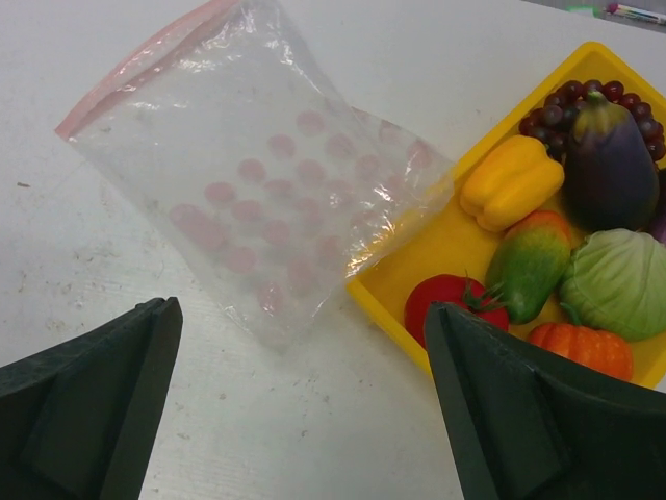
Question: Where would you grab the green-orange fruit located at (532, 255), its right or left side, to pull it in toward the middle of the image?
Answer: left

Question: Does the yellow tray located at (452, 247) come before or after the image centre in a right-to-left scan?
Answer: before

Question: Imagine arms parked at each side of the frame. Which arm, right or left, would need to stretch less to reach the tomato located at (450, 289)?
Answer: right

